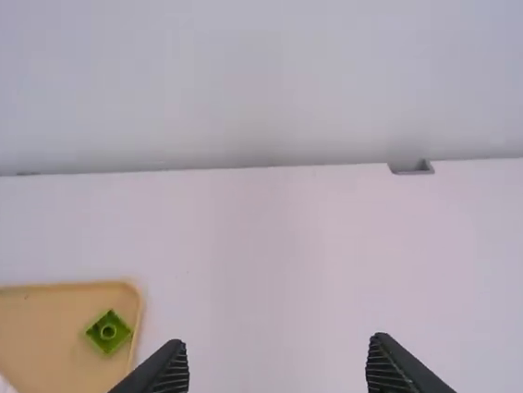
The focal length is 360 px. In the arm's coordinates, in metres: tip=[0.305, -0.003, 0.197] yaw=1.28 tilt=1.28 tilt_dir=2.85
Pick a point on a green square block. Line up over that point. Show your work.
Green square block: at (111, 332)
Where the gripper would land: below the image
Gap right in the image: about -0.154 m
Gap up in the image: about 0.132 m
Image right, in the arm's axes = (cos(yaw), sin(yaw)) = (cos(1.28), sin(1.28)) = (0.287, 0.958)
Image up, in the arm's axes = (-sin(yaw), cos(yaw)) = (-0.958, 0.287)
Move = gap right * image right + gap up * image up = -0.154 * (0.287, 0.958) + 0.132 * (-0.958, 0.287) = (-0.171, -0.110) m
New position = tip + move = (0.305, -0.003) + (-0.171, -0.110) = (0.134, -0.113) m
Distance to move = sqrt((-0.171)^2 + (-0.110)^2) = 0.203 m
Already lined up (within 0.02 m)? 0.203 >= 0.02, so no
